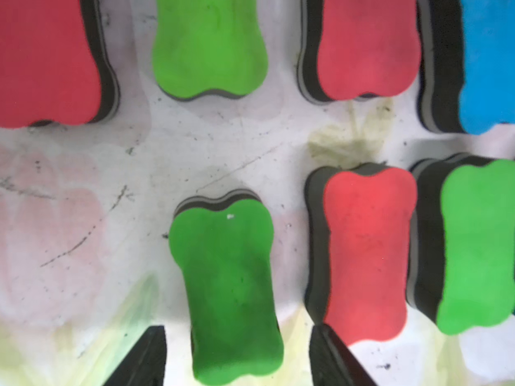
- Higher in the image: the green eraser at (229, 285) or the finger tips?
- the green eraser at (229, 285)
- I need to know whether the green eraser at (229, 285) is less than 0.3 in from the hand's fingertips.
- nope
